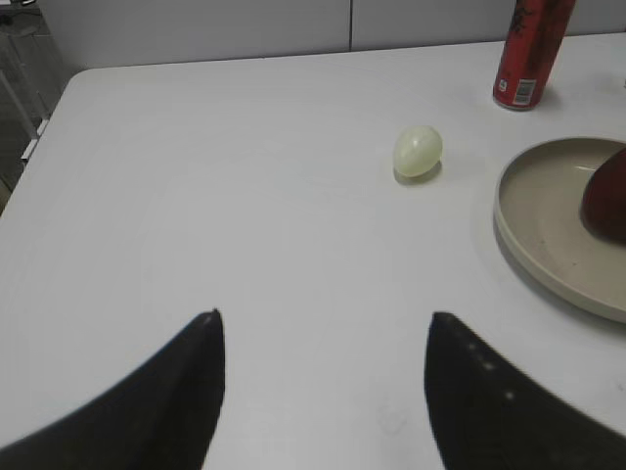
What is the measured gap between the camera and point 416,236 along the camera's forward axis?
42.3cm

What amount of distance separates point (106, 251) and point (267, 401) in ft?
0.674

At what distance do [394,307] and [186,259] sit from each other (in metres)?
0.182

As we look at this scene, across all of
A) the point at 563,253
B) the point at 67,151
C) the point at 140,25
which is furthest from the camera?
the point at 140,25

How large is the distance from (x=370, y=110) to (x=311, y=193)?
0.154m

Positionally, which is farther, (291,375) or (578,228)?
(578,228)

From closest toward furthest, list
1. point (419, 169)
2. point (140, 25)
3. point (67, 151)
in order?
1. point (419, 169)
2. point (67, 151)
3. point (140, 25)

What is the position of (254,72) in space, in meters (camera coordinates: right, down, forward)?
(-0.076, -0.191, 0.631)

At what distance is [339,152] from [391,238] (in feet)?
0.424

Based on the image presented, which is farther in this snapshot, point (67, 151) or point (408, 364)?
point (67, 151)

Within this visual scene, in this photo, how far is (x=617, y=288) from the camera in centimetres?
37.1

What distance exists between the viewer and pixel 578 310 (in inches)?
14.33

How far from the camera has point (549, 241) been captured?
40.5 centimetres

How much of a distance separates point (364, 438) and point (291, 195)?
231 millimetres

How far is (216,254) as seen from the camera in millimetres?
421

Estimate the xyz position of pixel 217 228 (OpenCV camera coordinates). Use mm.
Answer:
(-88, 9, 441)

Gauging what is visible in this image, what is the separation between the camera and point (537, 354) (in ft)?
1.128

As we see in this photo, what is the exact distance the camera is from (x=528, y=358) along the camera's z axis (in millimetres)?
342

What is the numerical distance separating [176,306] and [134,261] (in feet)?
0.216

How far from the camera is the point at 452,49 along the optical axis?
2.154 ft

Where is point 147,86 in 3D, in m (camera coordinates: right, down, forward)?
(-0.212, -0.169, 0.618)

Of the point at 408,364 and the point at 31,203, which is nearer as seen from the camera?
the point at 408,364

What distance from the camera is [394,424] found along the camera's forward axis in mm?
317
